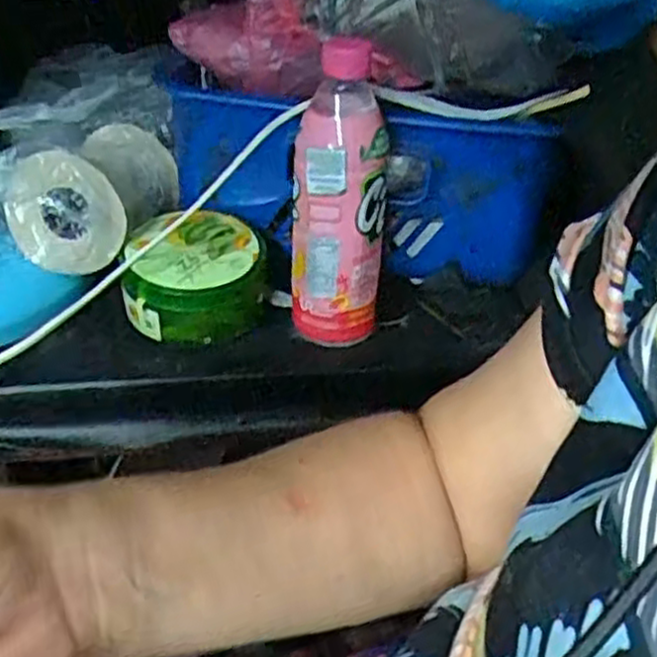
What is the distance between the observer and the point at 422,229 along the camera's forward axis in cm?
58.3

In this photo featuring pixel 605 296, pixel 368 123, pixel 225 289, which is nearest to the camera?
pixel 605 296

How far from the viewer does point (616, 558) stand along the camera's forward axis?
0.214 m

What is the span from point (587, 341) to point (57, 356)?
1.285 feet

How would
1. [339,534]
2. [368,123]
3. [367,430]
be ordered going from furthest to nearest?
[368,123] → [367,430] → [339,534]

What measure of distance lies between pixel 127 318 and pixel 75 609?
349mm

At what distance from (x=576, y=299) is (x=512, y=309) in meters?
0.325

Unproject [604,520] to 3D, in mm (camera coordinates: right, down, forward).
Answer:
(78, 54, 217)

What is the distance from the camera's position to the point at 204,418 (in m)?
0.536

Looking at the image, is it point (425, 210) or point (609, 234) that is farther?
point (425, 210)

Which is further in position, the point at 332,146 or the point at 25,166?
the point at 25,166

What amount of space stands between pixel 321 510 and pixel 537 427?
0.091m

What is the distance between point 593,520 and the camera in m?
0.222

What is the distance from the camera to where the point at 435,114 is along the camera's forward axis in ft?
1.777

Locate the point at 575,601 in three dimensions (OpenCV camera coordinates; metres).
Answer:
(0.070, 0.077, 0.219)

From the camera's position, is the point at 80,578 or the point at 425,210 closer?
the point at 80,578

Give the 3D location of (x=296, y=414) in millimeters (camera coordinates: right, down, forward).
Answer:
(-23, 62, 559)

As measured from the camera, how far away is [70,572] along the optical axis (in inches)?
9.02

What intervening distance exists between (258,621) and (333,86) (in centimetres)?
31.7

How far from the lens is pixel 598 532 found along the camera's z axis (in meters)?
0.218

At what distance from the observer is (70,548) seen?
22.9 cm

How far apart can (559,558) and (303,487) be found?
0.115 metres

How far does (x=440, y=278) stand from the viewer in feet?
1.985
